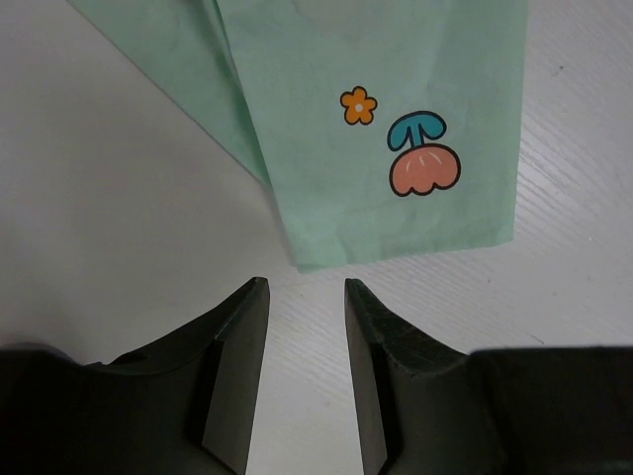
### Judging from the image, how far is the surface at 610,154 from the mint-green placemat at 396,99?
approximately 11.4 cm

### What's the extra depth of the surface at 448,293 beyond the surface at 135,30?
approximately 4.7 cm

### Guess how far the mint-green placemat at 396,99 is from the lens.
approximately 17.9 cm

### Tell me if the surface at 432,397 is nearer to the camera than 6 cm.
yes

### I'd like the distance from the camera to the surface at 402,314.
approximately 21.4 cm

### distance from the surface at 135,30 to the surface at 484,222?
approximately 18.6 cm

